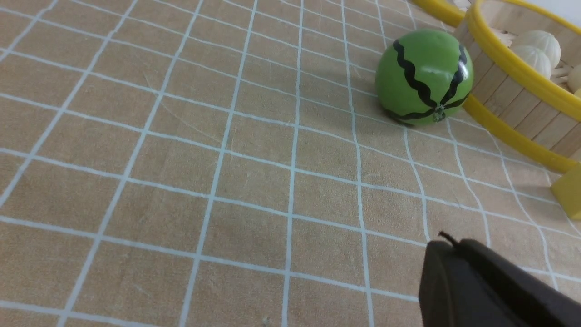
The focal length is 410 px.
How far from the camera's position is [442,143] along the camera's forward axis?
14.34 inches

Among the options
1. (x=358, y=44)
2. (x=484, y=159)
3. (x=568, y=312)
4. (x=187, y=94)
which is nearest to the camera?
(x=568, y=312)

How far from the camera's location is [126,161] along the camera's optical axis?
235mm

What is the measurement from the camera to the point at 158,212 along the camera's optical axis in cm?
22.0

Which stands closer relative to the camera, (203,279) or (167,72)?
(203,279)

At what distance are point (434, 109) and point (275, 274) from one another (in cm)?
18.4

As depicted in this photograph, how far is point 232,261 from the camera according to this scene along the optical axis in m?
0.21

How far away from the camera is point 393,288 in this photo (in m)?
0.24

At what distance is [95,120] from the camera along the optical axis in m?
0.25

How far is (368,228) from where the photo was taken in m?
0.26

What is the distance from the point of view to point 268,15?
41.2 centimetres

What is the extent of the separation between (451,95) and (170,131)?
208mm

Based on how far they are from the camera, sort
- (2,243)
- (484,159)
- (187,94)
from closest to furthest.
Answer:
(2,243) → (187,94) → (484,159)

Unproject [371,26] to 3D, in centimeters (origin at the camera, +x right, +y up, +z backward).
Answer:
(9.2, 16.6, -48.1)

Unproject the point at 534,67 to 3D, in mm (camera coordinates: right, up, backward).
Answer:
(222, 93, -379)

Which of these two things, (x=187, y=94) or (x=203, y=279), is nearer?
(x=203, y=279)

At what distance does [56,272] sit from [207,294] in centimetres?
6.7

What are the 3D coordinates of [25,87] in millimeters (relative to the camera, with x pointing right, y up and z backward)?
(-160, 49, -246)

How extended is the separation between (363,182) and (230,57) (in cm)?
15.3

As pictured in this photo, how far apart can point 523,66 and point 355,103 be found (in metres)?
0.15

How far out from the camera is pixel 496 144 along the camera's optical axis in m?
0.39

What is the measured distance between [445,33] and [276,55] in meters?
0.14

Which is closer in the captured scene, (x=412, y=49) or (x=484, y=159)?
(x=412, y=49)
